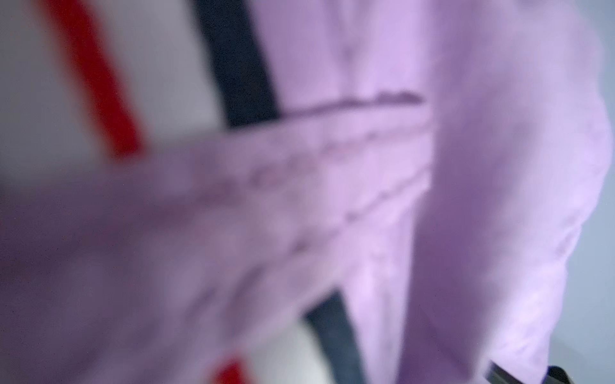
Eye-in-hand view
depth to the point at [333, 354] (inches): 3
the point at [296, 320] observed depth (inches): 3
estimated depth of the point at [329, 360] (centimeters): 6
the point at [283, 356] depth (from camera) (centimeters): 7
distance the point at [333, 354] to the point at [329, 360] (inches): 1
